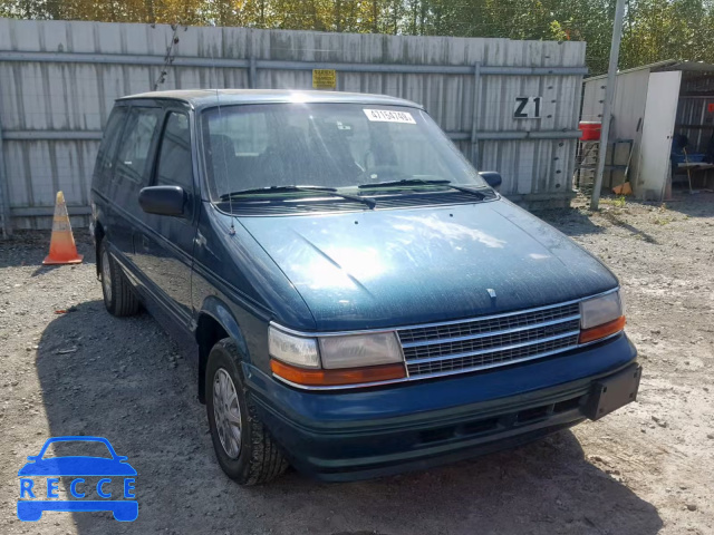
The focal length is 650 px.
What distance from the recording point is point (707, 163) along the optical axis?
1490 centimetres

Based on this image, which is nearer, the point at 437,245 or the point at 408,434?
the point at 408,434

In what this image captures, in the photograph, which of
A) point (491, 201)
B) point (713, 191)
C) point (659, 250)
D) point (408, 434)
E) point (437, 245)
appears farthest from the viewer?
point (713, 191)

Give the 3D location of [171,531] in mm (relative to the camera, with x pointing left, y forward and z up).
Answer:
(873, 3059, -1240)

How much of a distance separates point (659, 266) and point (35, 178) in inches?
331

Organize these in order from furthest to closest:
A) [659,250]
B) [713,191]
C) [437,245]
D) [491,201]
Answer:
[713,191], [659,250], [491,201], [437,245]

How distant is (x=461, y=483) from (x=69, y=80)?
802 centimetres

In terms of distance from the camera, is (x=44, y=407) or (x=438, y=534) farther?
(x=44, y=407)

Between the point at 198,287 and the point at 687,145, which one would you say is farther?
the point at 687,145

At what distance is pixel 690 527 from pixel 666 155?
1137cm

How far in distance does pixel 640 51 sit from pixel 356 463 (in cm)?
2638

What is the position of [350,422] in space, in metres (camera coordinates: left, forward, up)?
(0.02, 2.63, -0.63)

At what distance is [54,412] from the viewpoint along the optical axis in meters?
4.18

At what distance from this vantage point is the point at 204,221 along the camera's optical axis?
3477 millimetres

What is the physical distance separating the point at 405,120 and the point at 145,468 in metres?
2.74

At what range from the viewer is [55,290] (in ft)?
22.5

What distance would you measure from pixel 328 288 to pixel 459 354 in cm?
64

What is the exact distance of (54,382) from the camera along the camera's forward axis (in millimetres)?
4613

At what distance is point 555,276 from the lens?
3.16 metres

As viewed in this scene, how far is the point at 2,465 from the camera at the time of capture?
3.58 m

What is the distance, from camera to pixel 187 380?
15.3 feet

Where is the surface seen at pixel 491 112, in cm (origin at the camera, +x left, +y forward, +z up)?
(-226, 1094, 262)

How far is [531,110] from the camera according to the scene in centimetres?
1110
